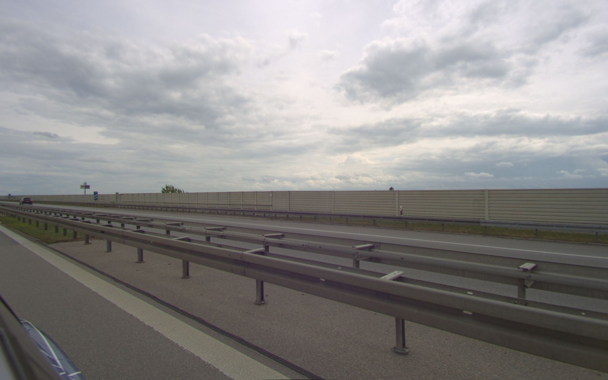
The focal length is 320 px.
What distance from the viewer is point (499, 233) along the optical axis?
15.0m

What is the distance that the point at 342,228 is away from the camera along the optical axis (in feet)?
60.9

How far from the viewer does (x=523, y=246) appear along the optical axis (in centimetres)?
1100

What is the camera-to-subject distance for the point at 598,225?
12.4m

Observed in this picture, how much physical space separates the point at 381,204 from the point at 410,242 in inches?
355

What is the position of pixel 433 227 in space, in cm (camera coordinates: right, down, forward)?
(747, 207, 1759)

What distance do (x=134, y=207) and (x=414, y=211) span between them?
38.0 metres

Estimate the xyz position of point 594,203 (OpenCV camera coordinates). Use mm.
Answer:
(12972, 611, 13882)

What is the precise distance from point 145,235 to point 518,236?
16156mm

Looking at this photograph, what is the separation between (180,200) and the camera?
3721cm

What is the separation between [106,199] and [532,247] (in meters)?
62.4

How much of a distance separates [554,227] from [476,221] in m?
2.97

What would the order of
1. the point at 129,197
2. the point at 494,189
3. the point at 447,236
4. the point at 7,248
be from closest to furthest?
the point at 7,248 < the point at 447,236 < the point at 494,189 < the point at 129,197

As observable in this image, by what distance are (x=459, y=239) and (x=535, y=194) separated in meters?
5.42

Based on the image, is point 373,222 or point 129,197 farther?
point 129,197

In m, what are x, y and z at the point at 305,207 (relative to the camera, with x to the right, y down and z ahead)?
(0.50, 1.38, 24.58)

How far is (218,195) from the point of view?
32.1 metres

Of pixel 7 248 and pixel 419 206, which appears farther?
pixel 419 206

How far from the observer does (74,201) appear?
70035mm

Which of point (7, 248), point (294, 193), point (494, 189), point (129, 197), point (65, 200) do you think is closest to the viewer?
point (7, 248)

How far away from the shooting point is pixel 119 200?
5065 cm

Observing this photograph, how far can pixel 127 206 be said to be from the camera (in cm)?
4448

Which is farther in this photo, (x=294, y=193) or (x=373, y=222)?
(x=294, y=193)
